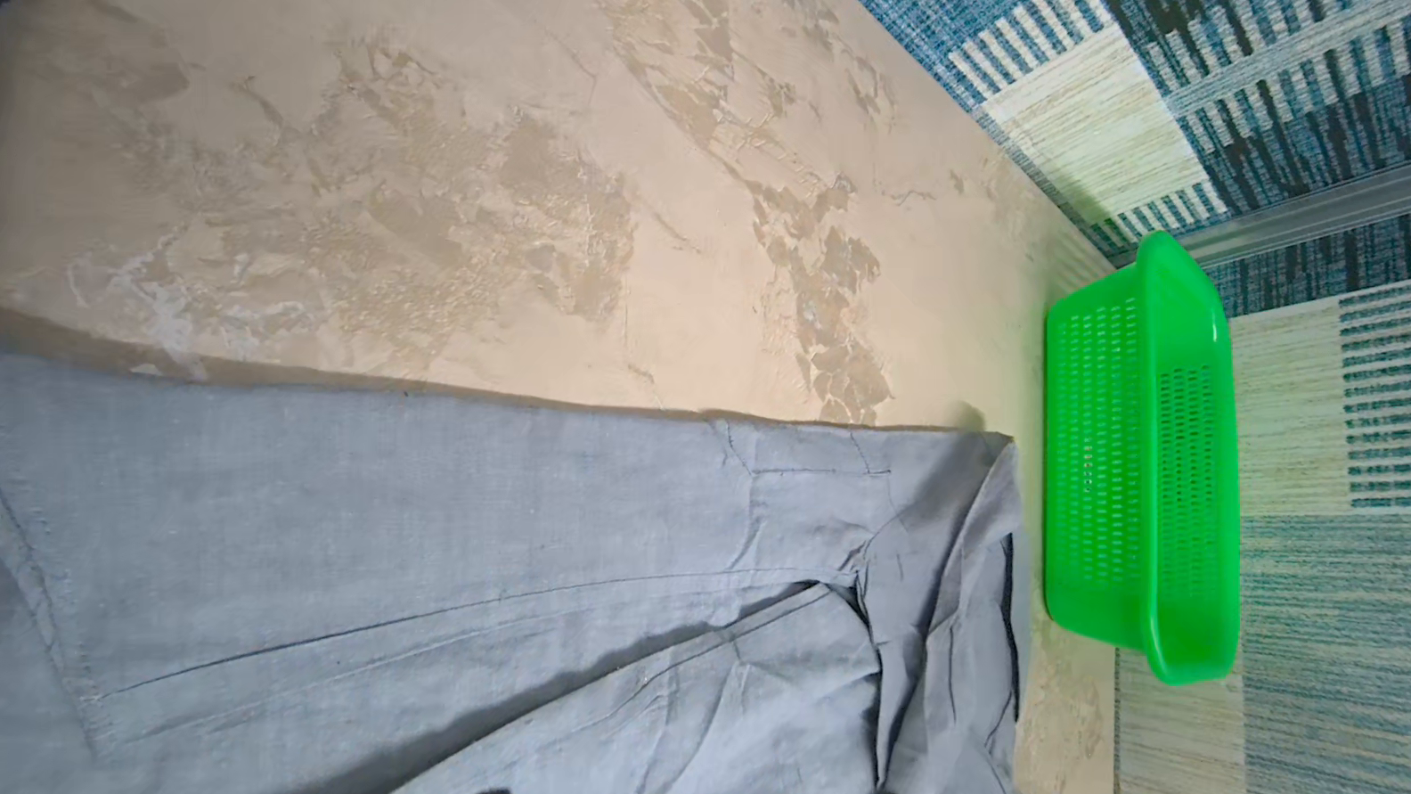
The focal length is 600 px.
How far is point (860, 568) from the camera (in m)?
0.393
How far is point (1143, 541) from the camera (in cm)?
48.4
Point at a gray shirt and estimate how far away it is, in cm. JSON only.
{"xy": [420, 568], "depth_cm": 24.1}
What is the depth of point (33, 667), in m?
0.176
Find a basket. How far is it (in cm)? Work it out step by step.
Position in the image: (1141, 475)
Edges: (1142, 654), (1145, 238)
Apparent size = √((1145 − 1142)² + (654 − 238)²) = 416 px
Real size ≈ 33.2 cm
Distance = focal length × real size / apparent size = 600 × 33.2 / 416 = 47.9 cm
